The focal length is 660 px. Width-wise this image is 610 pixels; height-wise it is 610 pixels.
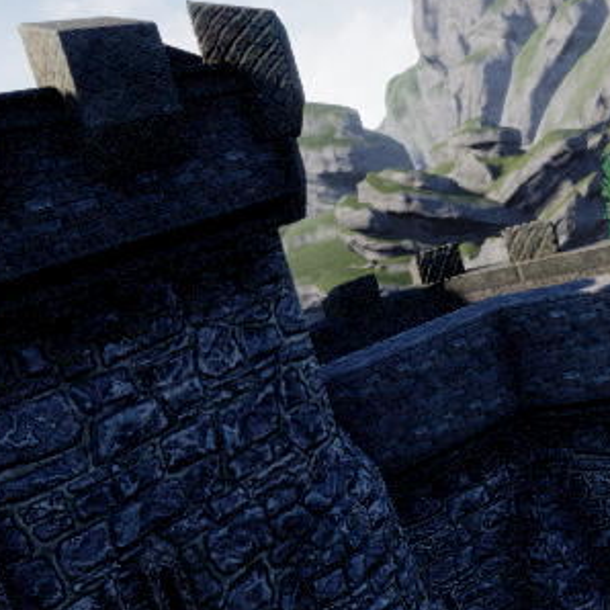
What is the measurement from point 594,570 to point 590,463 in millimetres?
2620

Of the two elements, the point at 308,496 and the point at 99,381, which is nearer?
the point at 99,381

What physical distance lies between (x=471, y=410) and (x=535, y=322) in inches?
97.8

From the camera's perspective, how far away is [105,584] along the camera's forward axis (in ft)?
29.4

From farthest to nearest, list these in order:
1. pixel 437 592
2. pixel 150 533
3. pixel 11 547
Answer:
pixel 437 592
pixel 150 533
pixel 11 547

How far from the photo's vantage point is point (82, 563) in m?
8.78

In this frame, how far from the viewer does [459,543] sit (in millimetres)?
15790

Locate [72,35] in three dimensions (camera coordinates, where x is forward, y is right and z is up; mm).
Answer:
(7811, -2818, 3272)

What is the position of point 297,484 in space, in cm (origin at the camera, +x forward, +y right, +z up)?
(1091, -12, -293)

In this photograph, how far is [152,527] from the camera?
30.7ft

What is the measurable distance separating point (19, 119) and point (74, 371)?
10.8ft

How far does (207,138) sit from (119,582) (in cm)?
634

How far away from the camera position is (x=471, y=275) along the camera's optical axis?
19249mm

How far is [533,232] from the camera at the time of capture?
1861 centimetres

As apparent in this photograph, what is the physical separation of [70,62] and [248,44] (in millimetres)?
2896

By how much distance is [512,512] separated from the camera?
643 inches

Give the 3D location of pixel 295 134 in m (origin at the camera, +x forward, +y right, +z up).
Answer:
(10.48, -0.15, 2.78)

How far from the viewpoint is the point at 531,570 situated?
16339 millimetres

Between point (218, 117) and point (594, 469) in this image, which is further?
point (594, 469)

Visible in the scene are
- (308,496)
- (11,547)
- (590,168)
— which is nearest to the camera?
(11,547)

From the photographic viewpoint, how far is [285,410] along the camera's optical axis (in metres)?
10.8

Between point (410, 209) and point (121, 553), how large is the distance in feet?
213

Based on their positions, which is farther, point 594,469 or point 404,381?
point 594,469
